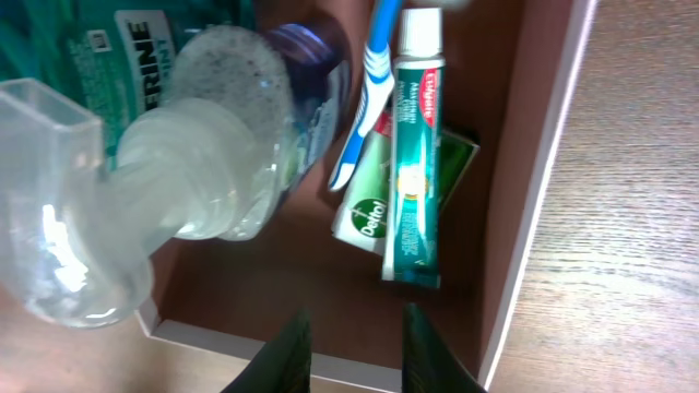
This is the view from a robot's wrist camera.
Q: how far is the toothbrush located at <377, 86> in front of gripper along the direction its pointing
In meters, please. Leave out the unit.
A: 0.100
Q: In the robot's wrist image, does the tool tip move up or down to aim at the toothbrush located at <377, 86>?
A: up
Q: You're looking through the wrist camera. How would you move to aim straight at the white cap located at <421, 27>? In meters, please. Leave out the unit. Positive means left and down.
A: [-0.031, -0.074]
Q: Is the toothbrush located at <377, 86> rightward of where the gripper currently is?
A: Yes
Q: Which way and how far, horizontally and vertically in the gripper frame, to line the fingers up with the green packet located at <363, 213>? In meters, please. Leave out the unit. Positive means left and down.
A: [-0.009, 0.025]
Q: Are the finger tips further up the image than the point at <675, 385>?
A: Yes
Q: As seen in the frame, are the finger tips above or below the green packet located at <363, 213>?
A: Below
